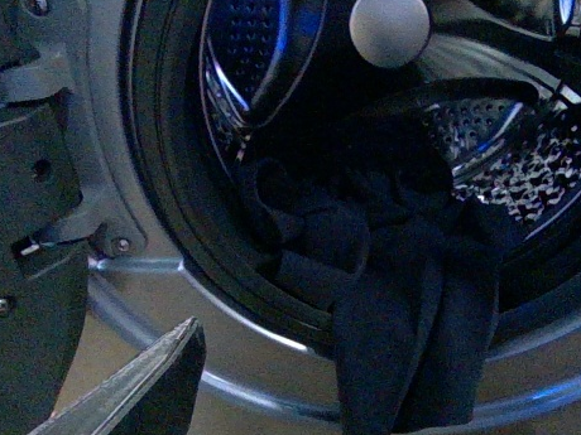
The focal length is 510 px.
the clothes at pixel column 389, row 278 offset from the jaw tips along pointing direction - 10.5 in
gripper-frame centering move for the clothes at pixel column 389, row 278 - 0.7 in to the right; 6.4 in down
